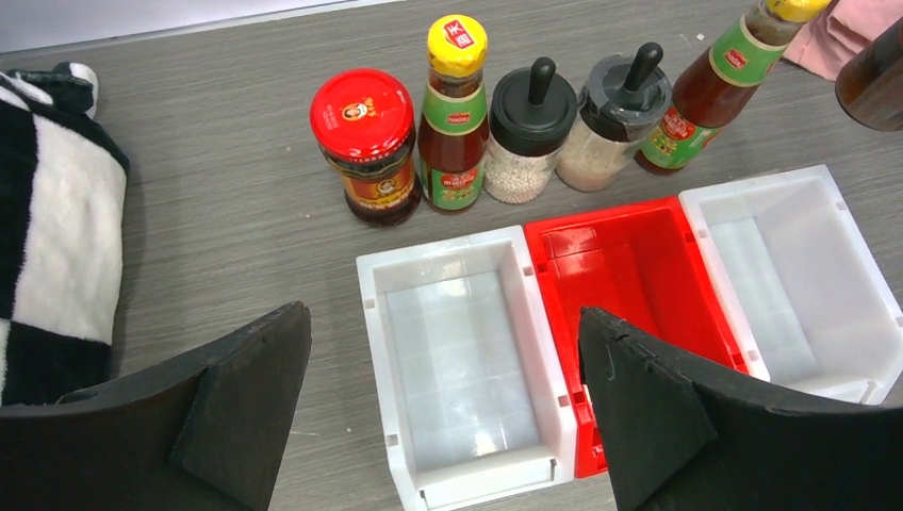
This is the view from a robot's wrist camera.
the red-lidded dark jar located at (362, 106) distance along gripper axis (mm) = 178
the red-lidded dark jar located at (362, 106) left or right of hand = left
